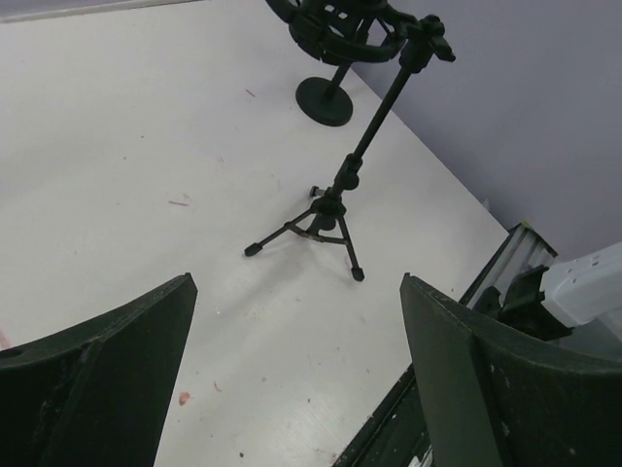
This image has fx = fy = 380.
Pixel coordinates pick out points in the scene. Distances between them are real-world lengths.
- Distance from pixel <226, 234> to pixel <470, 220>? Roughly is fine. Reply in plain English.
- Straight-line distance, pixel <470, 220> to pixel <226, 234>: 0.45 m.
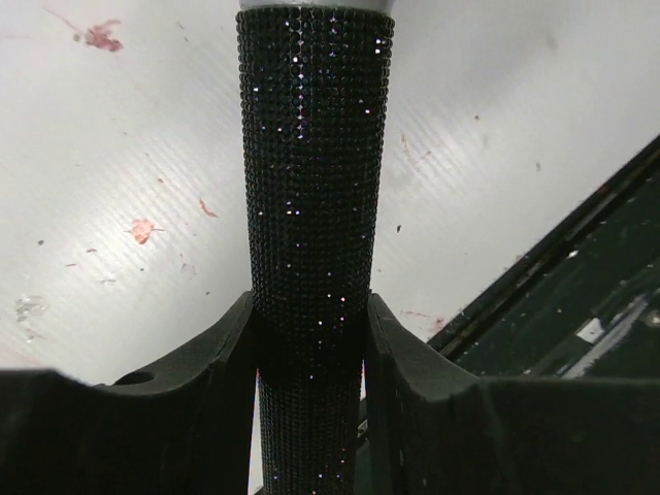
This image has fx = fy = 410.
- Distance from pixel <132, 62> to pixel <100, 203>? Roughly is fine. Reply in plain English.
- Straight-line distance, pixel <100, 203> to pixel <132, 62>: 0.07 m.
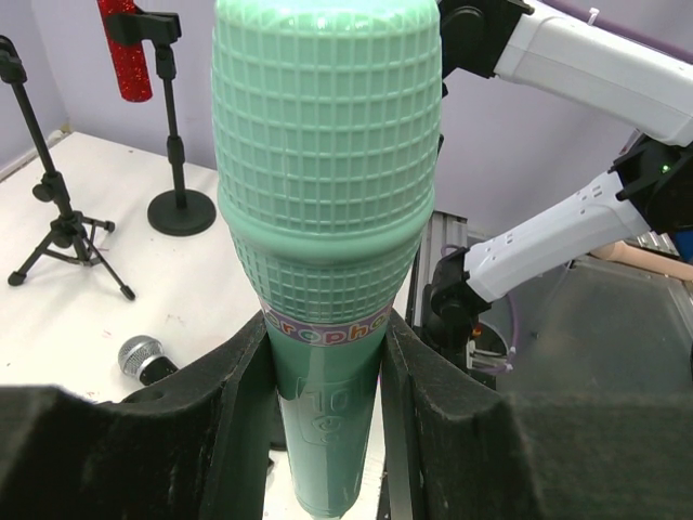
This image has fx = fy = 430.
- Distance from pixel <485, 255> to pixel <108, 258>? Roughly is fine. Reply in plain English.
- Straight-line distance, pixel <108, 258> to pixel <485, 255>: 0.54 m.
